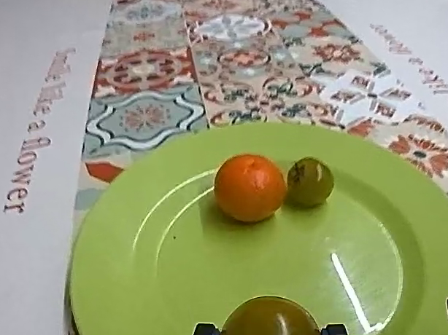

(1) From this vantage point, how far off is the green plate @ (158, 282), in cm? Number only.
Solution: 22.6
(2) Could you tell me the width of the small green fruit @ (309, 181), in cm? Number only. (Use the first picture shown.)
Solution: 2.8
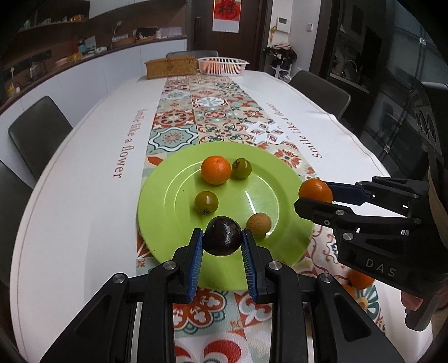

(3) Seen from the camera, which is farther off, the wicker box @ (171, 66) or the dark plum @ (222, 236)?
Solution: wicker box
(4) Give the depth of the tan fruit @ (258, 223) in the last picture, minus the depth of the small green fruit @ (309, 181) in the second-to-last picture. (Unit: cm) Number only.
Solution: -8.5
